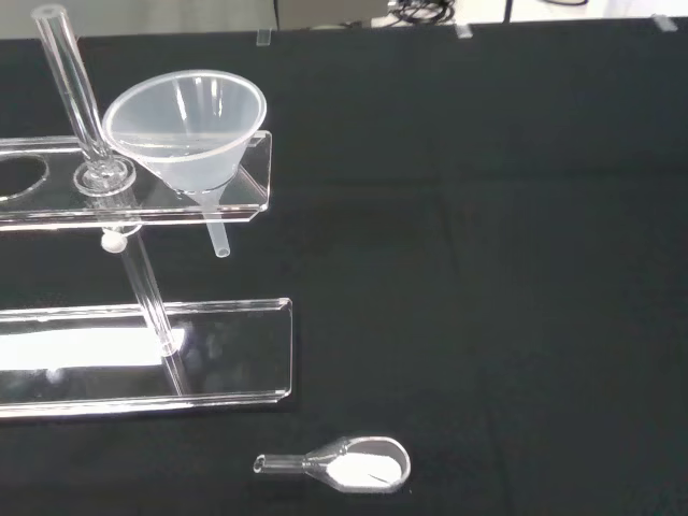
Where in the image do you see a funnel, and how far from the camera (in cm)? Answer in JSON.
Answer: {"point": [189, 129], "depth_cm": 39.7}
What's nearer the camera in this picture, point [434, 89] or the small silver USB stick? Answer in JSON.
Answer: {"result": null}
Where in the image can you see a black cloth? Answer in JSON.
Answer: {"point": [517, 269]}
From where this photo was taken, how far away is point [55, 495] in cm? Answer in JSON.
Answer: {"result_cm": 44.6}
